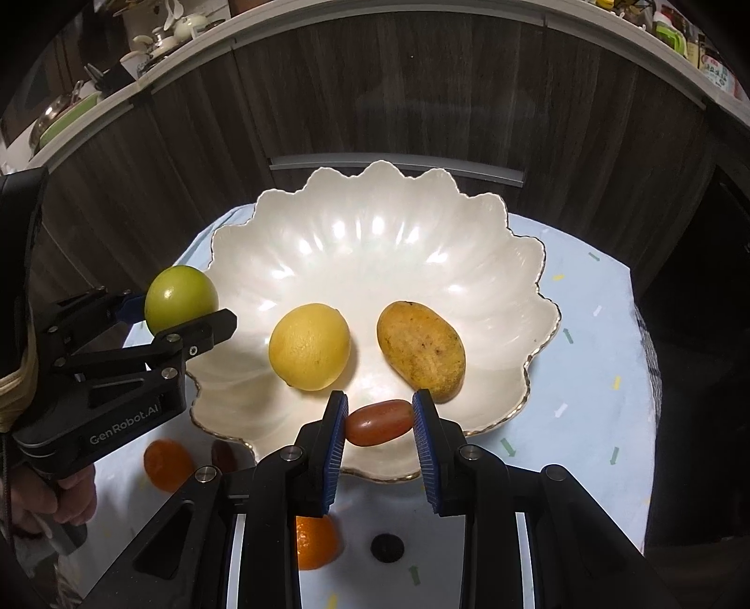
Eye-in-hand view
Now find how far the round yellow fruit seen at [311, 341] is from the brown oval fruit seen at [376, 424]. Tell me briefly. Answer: About 82 millimeters, straight-line.
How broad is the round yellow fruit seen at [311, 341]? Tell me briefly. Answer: 53 millimeters, roughly.
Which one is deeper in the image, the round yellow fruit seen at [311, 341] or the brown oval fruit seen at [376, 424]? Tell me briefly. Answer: That would be the round yellow fruit.
